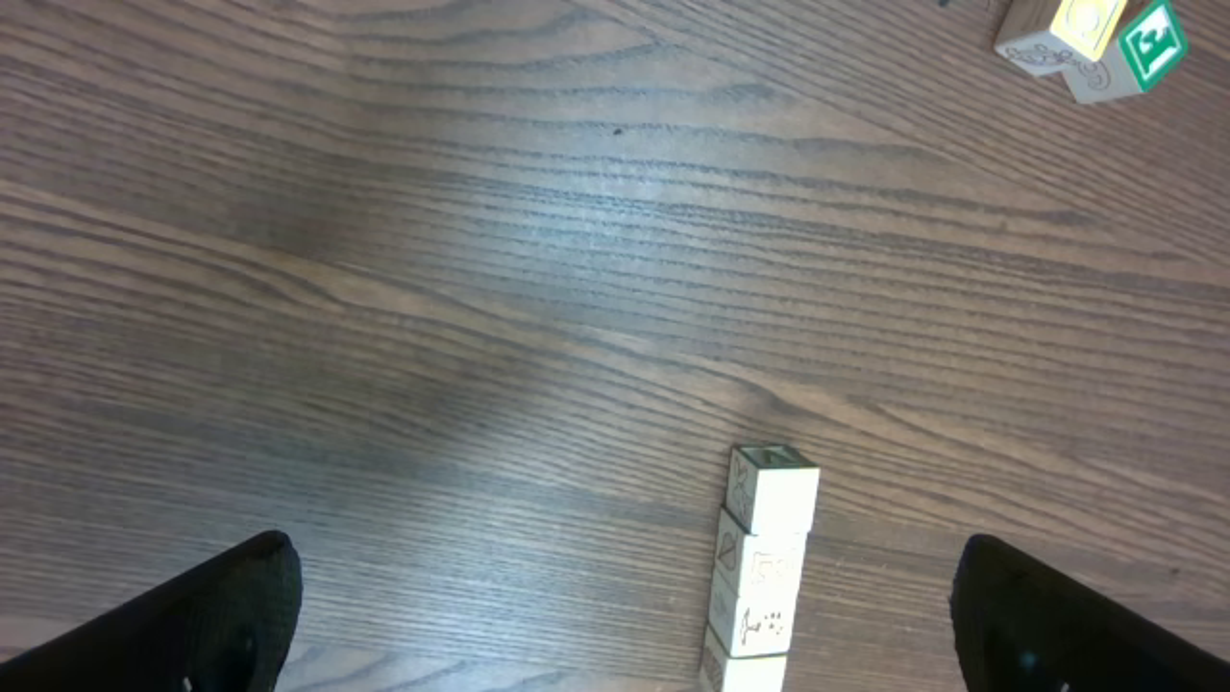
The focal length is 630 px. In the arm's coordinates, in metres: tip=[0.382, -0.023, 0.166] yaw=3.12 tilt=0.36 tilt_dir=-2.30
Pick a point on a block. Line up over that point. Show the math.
Block: at (775, 477)
Spot straight below the gripper: (515, 353)
Offset right in the image ≈ 0.106 m
Offset up in the image ≈ -0.052 m
Image right, in the arm's axes = (cos(yaw), sin(yaw)) = (cos(3.12), sin(3.12)) = (-1.000, 0.022)
Image up, in the arm's axes = (-sin(yaw), cos(yaw)) = (-0.022, -1.000)
Move = offset right * image right + offset up * image up = 0.106 * (-1.000, 0.022) + (-0.052) * (-0.022, -1.000) = (-0.105, 0.054) m
Goal = tip + move = (0.382, -0.023) + (-0.105, 0.054) = (0.277, 0.031) m
Distance to move = sqrt((-0.105)^2 + 0.054^2) = 0.118 m
Lined up before the move (within 0.02 m)? 0.118 >= 0.02, so no
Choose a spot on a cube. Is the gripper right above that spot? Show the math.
Cube: at (1146, 50)
Spot straight below the gripper: (515, 353)
Offset right in the image ≈ 0.268 m
Offset up in the image ≈ 0.132 m
Image right, in the arm's axes = (cos(yaw), sin(yaw)) = (cos(3.12), sin(3.12)) = (-1.000, 0.022)
Image up, in the arm's axes = (-sin(yaw), cos(yaw)) = (-0.022, -1.000)
Move = offset right * image right + offset up * image up = 0.268 * (-1.000, 0.022) + 0.132 * (-0.022, -1.000) = (-0.271, -0.126) m
Goal = tip + move = (0.382, -0.023) + (-0.271, -0.126) = (0.111, -0.149) m
Distance to move = sqrt((-0.271)^2 + (-0.126)^2) = 0.299 m
Lined up (within 0.02 m)? 0.299 >= 0.02, so no
